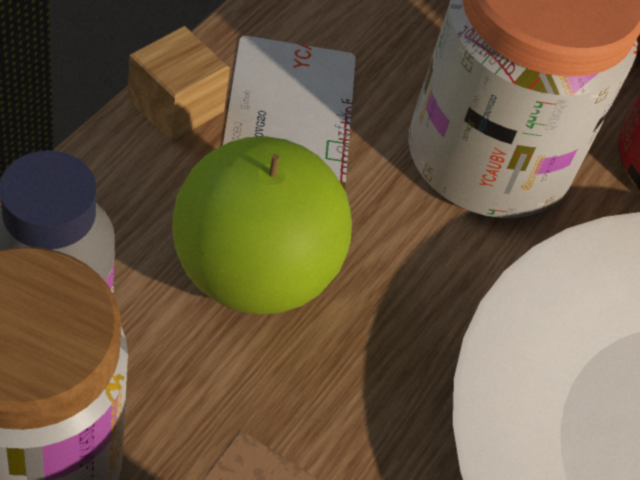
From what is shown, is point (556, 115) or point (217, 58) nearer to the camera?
point (556, 115)

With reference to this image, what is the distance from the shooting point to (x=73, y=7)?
5.468 ft

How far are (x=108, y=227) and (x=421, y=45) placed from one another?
225mm

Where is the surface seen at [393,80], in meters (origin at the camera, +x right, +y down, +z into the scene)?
(0.034, -0.073, 0.567)

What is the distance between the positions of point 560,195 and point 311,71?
0.13 metres

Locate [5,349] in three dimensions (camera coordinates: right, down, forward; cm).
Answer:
(-8.9, 3.1, 35.1)

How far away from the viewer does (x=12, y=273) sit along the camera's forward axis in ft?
1.20

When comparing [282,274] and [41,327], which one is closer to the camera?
[41,327]

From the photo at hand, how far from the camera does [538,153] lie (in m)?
0.49

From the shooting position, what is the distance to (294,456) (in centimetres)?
45.0

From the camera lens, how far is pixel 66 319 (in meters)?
0.36

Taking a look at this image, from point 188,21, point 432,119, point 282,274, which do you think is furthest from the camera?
point 188,21

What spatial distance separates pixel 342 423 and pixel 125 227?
0.392ft

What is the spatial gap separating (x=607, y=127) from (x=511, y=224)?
0.08 metres

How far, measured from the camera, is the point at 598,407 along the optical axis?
0.48 m

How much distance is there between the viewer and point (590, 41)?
450 millimetres

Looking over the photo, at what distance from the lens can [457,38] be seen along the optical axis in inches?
18.54

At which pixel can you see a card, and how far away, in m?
(293,97), 0.551 m
